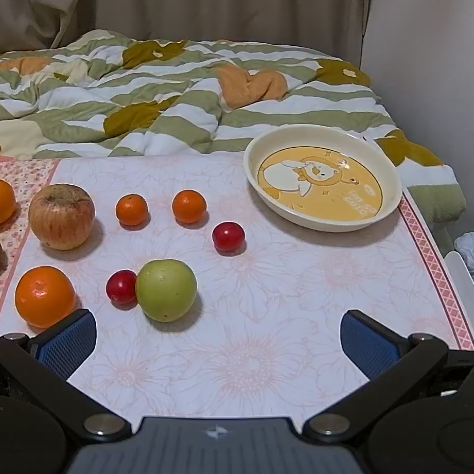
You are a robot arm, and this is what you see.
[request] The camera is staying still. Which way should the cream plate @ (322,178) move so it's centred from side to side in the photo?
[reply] left
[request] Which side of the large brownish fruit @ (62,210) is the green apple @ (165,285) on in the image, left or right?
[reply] right
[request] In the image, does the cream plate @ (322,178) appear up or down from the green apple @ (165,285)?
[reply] up
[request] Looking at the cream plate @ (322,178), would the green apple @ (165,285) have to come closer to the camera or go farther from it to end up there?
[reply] farther
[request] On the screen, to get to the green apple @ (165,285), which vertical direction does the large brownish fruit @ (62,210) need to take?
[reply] down
